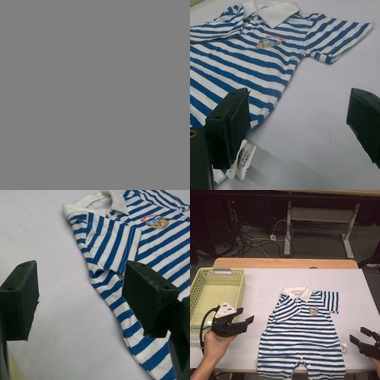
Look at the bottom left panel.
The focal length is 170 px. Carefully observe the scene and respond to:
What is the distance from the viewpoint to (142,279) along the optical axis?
9.6 cm

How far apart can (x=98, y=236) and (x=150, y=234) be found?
9.6 centimetres

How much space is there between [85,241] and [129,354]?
0.553ft

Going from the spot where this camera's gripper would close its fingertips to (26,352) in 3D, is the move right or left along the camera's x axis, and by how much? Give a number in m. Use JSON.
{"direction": "left", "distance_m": 0.060}

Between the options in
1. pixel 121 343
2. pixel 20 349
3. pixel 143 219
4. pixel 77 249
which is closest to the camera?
pixel 20 349

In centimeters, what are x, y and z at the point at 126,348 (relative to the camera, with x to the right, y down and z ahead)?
(3.3, 6.8, 19.0)

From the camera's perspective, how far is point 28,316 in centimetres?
8.4

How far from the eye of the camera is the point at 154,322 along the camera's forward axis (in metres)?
0.087

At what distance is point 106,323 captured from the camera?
203 mm

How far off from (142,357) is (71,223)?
0.231 meters

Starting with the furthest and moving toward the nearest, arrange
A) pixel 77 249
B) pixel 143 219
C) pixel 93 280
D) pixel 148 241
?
pixel 143 219 > pixel 148 241 > pixel 77 249 > pixel 93 280

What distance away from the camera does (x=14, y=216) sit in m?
0.292

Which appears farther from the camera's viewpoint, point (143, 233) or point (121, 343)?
point (143, 233)

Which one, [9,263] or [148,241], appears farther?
[148,241]

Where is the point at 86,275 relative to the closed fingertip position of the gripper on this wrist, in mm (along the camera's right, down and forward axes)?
(-3, -9, 132)

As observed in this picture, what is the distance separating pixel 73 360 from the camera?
0.568ft

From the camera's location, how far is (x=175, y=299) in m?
0.084

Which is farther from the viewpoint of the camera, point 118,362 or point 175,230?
point 175,230

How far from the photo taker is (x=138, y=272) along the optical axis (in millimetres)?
100

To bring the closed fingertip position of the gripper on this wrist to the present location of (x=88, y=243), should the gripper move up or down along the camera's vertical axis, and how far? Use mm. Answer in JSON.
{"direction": "up", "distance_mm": 59}

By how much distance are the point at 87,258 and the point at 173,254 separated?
141 mm

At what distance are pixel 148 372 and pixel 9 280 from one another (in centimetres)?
16.1

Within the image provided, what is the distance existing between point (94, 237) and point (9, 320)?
0.742ft

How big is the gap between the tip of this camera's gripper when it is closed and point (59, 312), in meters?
0.106

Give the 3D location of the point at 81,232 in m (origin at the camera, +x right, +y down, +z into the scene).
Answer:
(-0.021, -0.082, 0.269)

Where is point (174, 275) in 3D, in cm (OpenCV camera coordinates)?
(11.0, -1.3, 25.6)

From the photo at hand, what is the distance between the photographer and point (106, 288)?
0.222 m
